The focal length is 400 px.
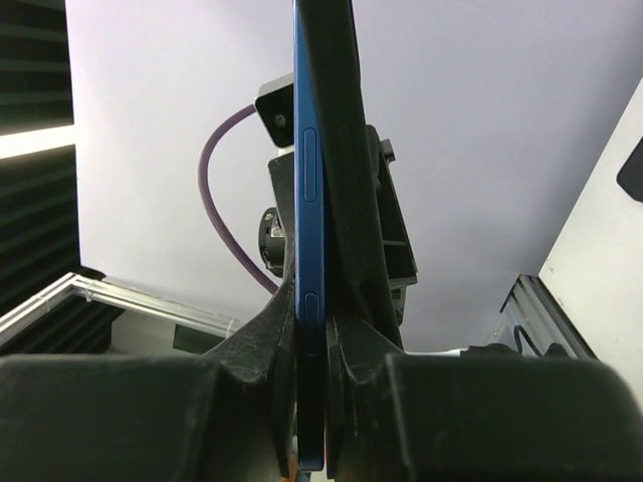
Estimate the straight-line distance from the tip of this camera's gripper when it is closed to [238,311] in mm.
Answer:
761

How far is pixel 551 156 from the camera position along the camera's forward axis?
656 mm

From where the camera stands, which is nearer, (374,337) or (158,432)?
(158,432)

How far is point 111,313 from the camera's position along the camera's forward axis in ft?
10.706

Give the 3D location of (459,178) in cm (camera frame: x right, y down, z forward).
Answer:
(24.7, -10.8, 69.5)

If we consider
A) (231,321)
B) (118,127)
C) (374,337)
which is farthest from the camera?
(231,321)

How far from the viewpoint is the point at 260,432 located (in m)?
0.056

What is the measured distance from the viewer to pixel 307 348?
10.5cm

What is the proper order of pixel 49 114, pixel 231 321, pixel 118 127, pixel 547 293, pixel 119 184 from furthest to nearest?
pixel 49 114
pixel 231 321
pixel 119 184
pixel 118 127
pixel 547 293

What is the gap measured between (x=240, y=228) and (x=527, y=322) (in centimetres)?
55.3

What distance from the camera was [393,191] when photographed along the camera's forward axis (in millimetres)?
246

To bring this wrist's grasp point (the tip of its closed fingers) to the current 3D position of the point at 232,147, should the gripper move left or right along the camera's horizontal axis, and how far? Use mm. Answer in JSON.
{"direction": "left", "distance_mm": 155}

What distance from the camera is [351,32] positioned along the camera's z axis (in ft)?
0.310

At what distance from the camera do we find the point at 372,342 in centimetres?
8.6

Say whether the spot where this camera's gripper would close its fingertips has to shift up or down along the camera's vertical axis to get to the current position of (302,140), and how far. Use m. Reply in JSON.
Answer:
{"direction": "up", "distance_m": 0.044}

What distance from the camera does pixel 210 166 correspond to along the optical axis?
2.436 ft

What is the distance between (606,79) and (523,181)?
0.186 m

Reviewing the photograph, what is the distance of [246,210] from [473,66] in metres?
0.465

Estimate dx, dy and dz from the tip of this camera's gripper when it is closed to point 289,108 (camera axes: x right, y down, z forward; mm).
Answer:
(-17, -108, 120)

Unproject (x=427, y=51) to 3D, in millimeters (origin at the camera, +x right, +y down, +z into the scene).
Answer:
(171, -297, 620)

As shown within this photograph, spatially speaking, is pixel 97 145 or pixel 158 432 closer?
pixel 158 432

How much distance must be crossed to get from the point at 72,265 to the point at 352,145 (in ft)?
10.618

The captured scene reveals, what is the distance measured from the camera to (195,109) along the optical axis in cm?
70.2

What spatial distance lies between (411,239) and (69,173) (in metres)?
2.649

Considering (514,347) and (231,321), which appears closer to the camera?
(514,347)

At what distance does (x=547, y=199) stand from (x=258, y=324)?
28.56 inches

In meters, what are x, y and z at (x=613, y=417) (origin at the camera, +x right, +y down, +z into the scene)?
(0.023, 0.014, 0.031)
